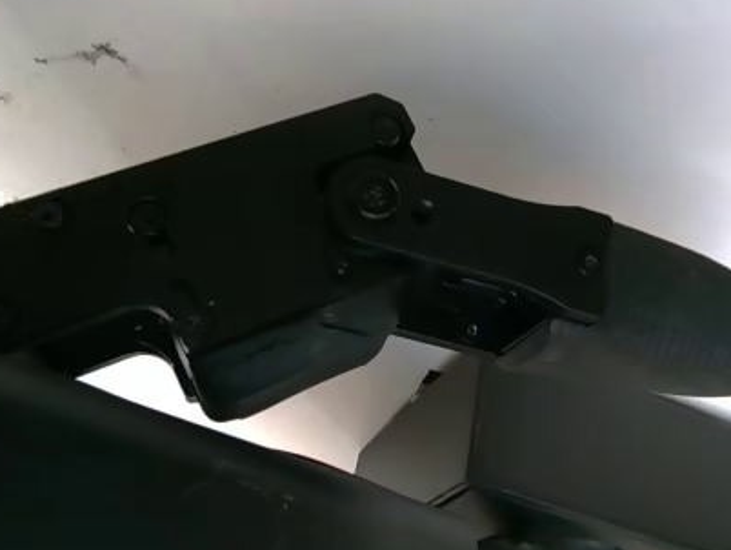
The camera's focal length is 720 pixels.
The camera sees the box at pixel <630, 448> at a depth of 6.1 inches.
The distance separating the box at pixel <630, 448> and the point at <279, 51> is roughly 4.3 inches.
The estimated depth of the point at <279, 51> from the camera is 4.9 inches.
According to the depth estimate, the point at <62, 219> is 3.1 inches from the camera.
